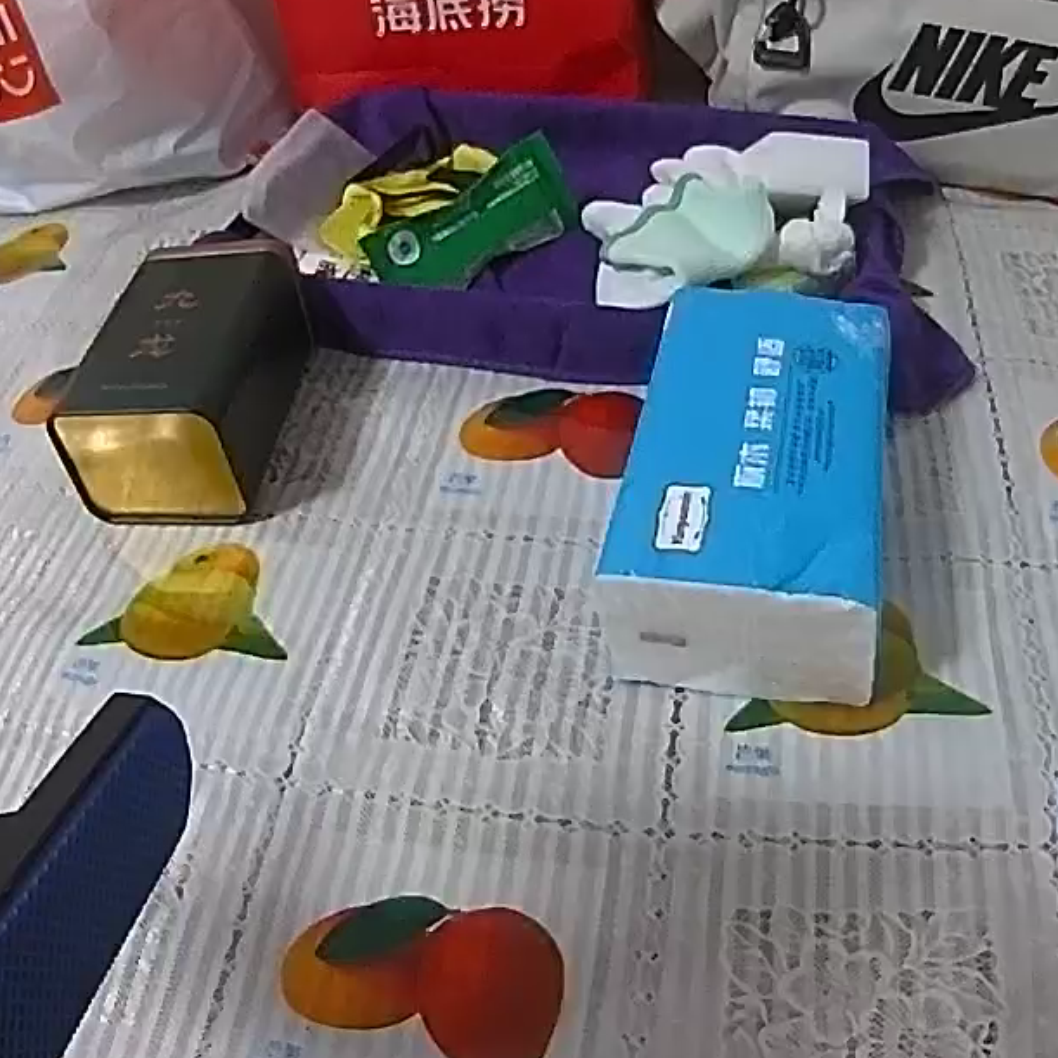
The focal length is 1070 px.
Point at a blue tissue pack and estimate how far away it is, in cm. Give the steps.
Position in the image: (745, 535)
Opposite edges: (621, 479), (880, 505)
Size in pixels = sqrt((880 - 621)**2 + (505 - 479)**2) = 260 px
True size ~ 8.4 cm
Depth = focal length * true size / size in pixels = 1070 * 8.4 / 260 = 34.6 cm
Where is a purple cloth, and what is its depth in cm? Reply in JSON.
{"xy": [534, 316], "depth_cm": 46.1}
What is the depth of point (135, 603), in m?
0.383
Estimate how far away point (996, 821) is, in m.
0.299
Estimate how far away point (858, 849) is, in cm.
29.6
